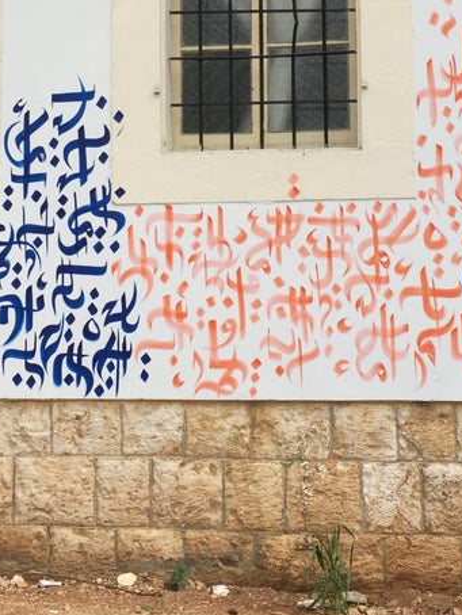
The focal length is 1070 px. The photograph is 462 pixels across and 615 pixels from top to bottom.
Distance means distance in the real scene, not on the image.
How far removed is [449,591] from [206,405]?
61.7 inches

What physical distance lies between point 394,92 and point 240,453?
2119 mm

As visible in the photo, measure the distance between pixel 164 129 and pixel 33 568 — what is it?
2531mm

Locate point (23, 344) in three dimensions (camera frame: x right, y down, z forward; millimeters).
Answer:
(-1161, 205, 6031)

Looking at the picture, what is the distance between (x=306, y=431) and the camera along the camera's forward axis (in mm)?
5818

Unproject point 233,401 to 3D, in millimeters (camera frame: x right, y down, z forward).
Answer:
(13, 501, 5875)

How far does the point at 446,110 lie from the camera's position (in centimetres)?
574

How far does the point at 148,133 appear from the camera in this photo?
592cm

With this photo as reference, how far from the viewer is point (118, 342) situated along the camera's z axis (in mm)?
5964

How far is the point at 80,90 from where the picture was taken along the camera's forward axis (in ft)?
19.6

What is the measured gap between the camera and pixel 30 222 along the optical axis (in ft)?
19.8

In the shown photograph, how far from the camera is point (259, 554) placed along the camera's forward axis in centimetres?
587

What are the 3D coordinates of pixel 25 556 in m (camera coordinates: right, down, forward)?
(-1.13, 1.36, 6.05)

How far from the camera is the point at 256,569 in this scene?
19.3 feet

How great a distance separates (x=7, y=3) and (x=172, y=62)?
102 cm

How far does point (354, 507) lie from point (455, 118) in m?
2.14

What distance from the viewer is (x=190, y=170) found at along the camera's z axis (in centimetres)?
589

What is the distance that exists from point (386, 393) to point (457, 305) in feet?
1.96
